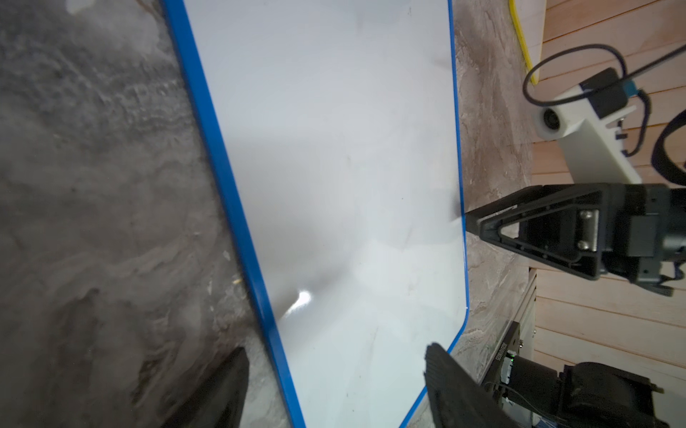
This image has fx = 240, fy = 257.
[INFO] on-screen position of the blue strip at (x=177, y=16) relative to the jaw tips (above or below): Above
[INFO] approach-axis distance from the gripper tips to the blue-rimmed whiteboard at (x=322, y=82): 0.07 metres
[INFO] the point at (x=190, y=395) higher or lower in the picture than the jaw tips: Lower
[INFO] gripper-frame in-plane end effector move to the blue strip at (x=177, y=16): Left by 0.05 metres and up by 0.11 metres
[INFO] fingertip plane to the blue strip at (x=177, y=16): 0.03 metres
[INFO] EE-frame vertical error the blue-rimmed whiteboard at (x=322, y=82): Up by 0.09 metres
